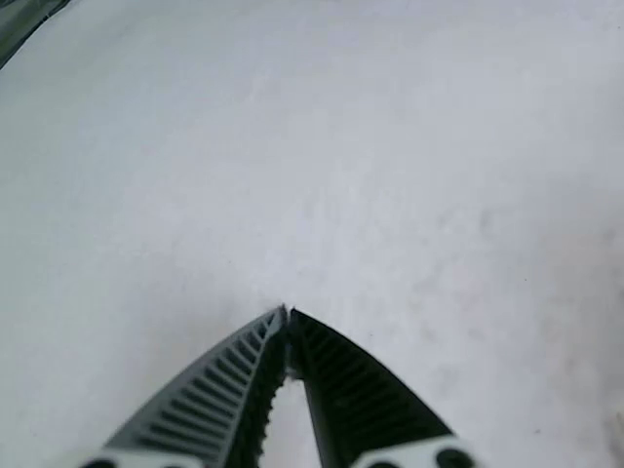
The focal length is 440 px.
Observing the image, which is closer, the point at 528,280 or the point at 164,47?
the point at 528,280

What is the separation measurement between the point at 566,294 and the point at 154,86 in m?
0.26

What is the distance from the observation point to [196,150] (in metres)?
0.25

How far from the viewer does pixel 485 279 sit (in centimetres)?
18.9

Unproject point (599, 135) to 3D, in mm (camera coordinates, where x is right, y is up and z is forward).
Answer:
(142, 45, 212)

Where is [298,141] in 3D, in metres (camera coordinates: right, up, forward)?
(-0.002, 0.047, 0.242)

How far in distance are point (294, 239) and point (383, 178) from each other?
0.177ft

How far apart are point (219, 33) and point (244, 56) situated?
3.1 centimetres

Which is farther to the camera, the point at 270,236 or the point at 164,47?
the point at 164,47

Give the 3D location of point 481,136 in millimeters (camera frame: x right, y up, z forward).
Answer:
(90, 46, 223)

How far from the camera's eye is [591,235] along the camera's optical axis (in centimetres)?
19.0

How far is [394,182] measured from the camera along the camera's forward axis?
0.719 ft

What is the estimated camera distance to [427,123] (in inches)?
9.17

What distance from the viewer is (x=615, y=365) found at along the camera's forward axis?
16.6 centimetres

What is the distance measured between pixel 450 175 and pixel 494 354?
85mm

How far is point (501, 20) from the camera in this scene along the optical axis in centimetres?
25.8

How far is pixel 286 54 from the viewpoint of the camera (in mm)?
276

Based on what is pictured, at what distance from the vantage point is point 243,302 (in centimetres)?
20.3

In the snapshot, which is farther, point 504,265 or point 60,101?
point 60,101

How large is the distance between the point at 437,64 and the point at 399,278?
0.429ft

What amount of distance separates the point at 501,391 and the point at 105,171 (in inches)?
9.04
